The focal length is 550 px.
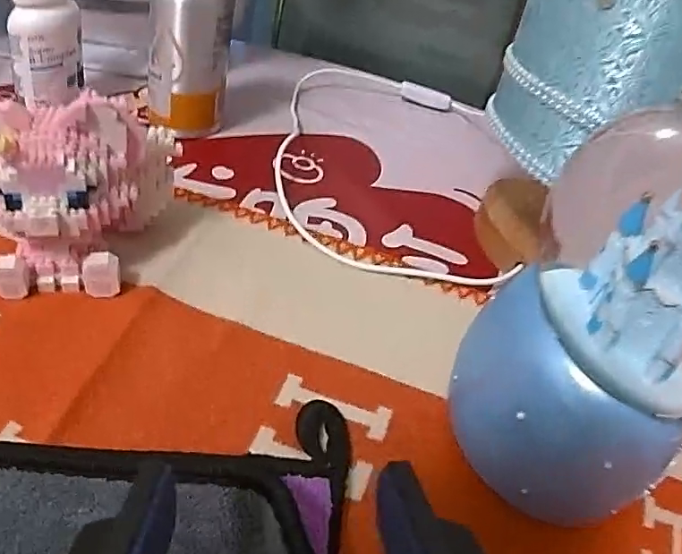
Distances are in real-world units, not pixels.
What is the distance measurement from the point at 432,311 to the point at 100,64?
1.060ft

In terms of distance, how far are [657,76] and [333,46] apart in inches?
15.72

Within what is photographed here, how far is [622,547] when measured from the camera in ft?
0.625

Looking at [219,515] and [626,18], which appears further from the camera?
[626,18]

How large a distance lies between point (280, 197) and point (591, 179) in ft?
0.626

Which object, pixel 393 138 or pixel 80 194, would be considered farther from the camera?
pixel 393 138

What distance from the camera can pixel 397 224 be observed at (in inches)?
12.48

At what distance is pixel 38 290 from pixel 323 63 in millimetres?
349

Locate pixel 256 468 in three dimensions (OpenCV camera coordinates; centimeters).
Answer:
(-2.7, 6.2, 17.0)

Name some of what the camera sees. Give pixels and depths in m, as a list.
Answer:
- pink brick toy [57, 191]: 0.197 m
- blue snow globe [632, 326]: 0.157 m

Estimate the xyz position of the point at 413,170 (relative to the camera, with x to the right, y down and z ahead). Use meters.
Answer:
(0.050, -0.073, 0.368)

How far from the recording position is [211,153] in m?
0.335

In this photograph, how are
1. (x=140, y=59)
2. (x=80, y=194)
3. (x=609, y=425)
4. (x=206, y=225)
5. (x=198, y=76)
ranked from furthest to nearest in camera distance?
(x=140, y=59) > (x=198, y=76) > (x=206, y=225) > (x=80, y=194) > (x=609, y=425)

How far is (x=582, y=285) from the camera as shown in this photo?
0.531ft

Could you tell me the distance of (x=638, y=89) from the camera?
0.204 meters

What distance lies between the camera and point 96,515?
150 millimetres

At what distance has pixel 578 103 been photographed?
0.223m

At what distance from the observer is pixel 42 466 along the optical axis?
0.157m
